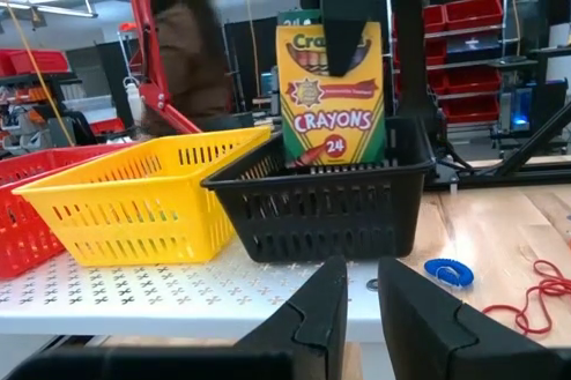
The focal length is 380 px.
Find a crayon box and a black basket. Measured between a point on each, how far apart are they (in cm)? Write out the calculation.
Crayon box: at (332, 104), depth ≈ 25.9 cm
Black basket: at (314, 213), depth ≈ 18.6 cm
Offset in the image plane ≈ 7.5 cm
Depth offset = 25.9 − 18.6 = 7.3 cm
Total distance = √(offset in the image plane² + depth offset²) = √(7.5² + 7.3²) = 10.5 cm
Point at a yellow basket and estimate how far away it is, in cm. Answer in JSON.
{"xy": [130, 211], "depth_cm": 20.7}
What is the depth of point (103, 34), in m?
4.235
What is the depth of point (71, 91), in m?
2.470
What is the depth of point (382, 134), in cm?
26.6
